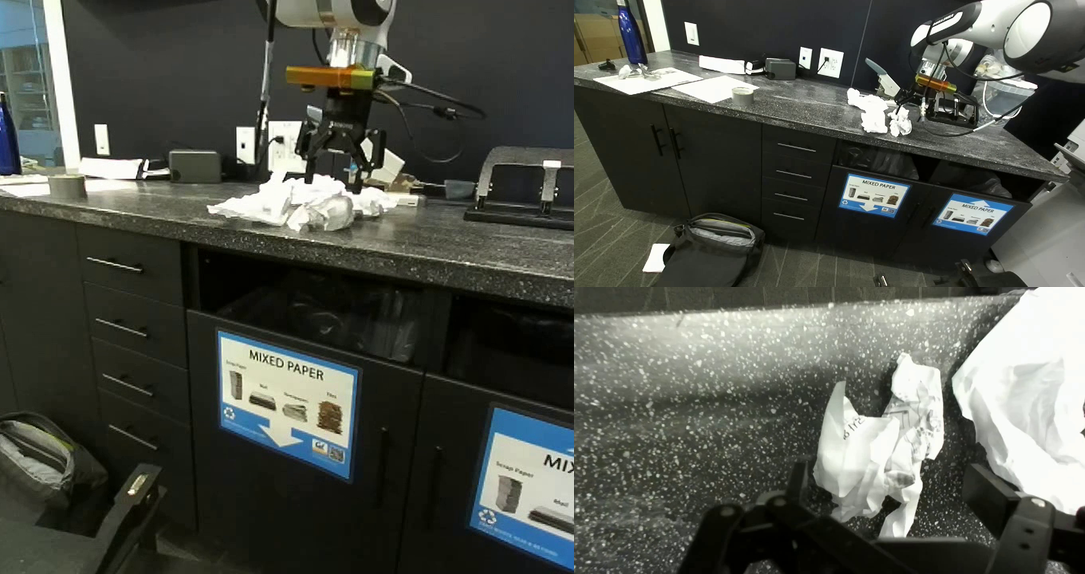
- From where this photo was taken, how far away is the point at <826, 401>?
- Approximately 20.9 cm.
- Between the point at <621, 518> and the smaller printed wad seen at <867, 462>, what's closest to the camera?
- Pretty sure it's the smaller printed wad seen at <867, 462>.
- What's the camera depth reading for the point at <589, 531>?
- It's 21.3 cm away.
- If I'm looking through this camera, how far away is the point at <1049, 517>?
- It's 10.5 cm away.
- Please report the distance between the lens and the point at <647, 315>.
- Estimated at 18.5 cm.
